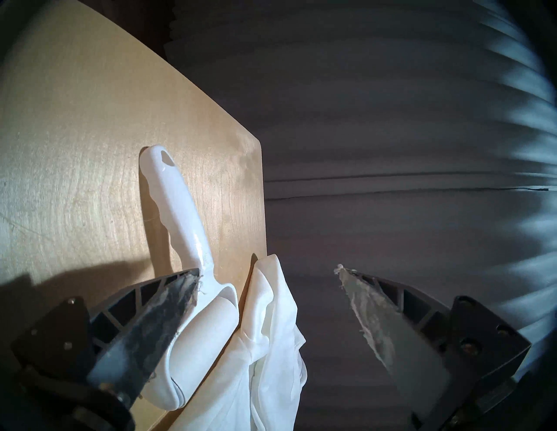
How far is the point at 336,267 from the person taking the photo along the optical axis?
3.329 ft

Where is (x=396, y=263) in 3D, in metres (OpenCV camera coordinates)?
(0.570, 0.230, 0.950)

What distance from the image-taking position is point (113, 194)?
0.423 feet

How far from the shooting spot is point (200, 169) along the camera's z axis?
23.3cm

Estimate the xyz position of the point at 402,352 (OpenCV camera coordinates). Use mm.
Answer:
(43, 47, 63)

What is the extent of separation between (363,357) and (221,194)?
1181 mm

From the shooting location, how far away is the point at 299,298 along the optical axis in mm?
1074

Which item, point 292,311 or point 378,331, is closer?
point 378,331

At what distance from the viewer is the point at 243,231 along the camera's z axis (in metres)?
0.353

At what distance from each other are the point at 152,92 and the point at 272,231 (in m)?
0.937

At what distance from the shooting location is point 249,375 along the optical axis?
327mm

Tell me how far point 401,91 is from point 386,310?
113.0cm

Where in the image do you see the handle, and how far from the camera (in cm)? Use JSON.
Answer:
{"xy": [178, 217], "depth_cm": 14.6}

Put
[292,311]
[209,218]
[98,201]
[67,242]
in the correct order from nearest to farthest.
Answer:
[67,242]
[98,201]
[209,218]
[292,311]

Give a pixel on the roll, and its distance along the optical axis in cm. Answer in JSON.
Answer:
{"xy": [205, 325], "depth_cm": 17.5}

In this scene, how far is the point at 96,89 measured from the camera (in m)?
0.110

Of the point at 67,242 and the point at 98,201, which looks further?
the point at 98,201

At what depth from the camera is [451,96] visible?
81.7 cm

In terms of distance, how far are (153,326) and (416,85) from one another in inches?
48.12
